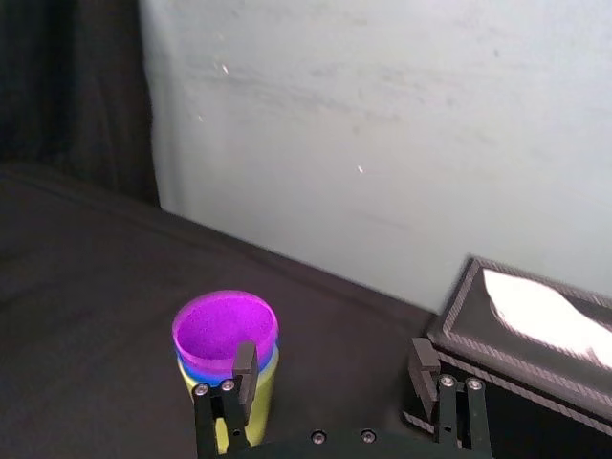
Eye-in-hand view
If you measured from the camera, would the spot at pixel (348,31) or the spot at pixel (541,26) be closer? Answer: spot at pixel (541,26)
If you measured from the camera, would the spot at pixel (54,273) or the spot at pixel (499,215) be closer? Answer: spot at pixel (54,273)
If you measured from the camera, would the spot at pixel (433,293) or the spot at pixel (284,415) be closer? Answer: spot at pixel (284,415)
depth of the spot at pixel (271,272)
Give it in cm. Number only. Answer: 46.7
